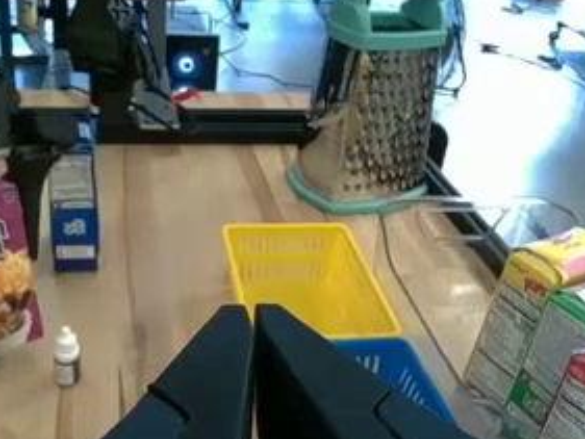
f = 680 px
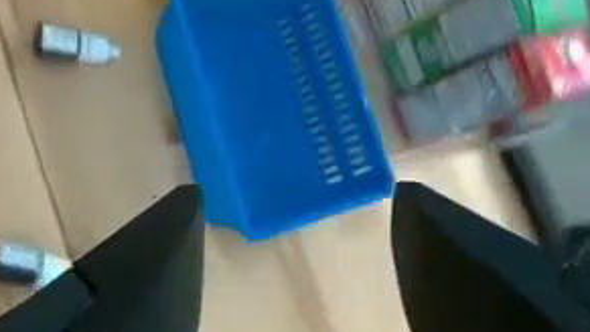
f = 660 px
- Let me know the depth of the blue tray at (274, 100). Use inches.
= 17.3
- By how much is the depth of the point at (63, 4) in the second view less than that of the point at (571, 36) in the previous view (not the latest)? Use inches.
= 152.5
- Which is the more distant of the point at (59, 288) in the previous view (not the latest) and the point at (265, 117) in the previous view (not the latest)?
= point at (265, 117) in the previous view (not the latest)
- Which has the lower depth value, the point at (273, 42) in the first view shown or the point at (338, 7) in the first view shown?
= point at (338, 7) in the first view shown
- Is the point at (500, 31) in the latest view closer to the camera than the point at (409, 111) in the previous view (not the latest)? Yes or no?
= Yes.
